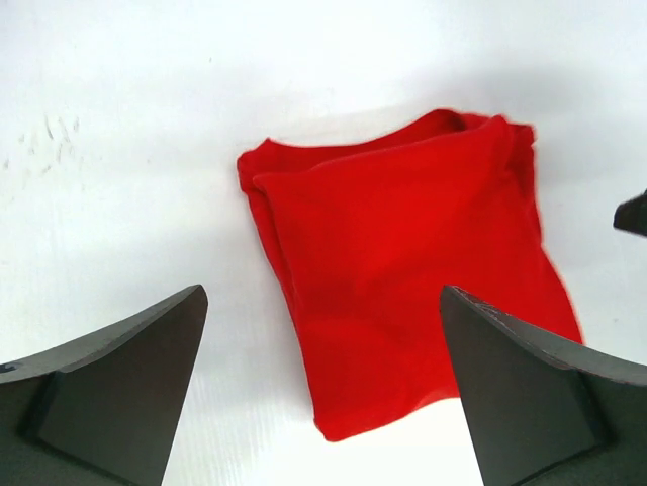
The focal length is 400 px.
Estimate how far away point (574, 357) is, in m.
0.080
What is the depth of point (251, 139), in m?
0.303
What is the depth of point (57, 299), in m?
0.277
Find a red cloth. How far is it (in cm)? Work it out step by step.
Pixel: (369, 225)
Opposite edges: (285, 295), (538, 215)
Size in the image = √((538 - 285)² + (295 - 215)²) = 265 px
True size ≈ 19.8 cm
Distance from the camera = focal length · true size / size in the image = 400 · 19.8 / 265 = 29.9 cm
